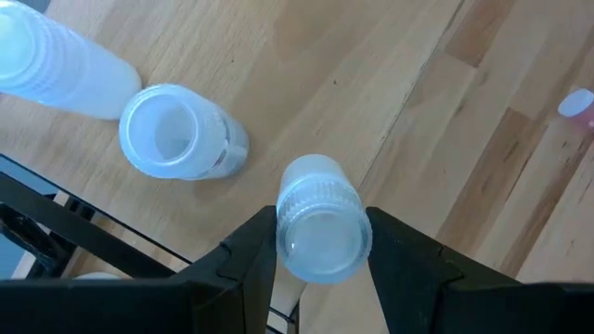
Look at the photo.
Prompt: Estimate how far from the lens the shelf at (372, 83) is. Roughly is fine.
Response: Approximately 16cm.

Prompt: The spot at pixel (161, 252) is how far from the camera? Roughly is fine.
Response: Around 16cm.

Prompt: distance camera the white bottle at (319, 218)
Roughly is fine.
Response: It's about 9cm away.

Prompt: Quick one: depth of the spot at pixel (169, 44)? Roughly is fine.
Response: I'd say 16cm.

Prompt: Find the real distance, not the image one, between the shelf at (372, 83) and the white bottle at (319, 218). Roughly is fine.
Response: Around 9cm.

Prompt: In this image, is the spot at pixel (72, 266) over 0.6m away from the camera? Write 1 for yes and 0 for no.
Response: 0

